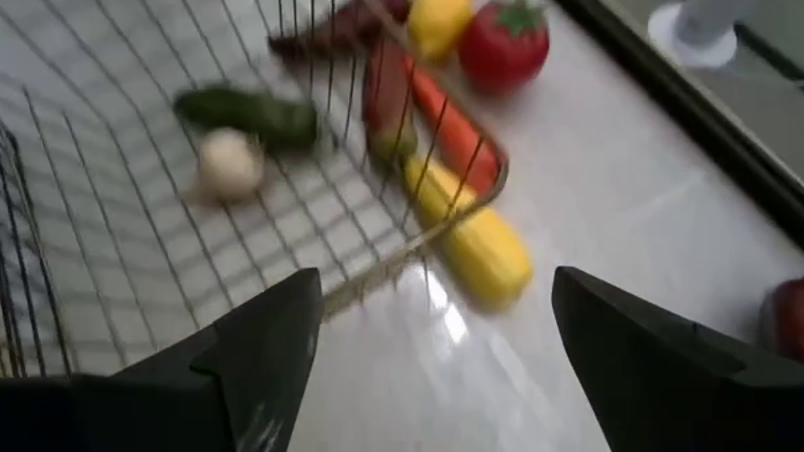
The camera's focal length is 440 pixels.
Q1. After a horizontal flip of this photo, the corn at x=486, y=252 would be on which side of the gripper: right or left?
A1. Left

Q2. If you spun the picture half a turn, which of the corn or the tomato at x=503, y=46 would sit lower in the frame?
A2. The tomato

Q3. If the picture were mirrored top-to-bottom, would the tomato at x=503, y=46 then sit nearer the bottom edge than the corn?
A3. Yes

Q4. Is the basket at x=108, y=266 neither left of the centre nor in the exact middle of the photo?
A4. No

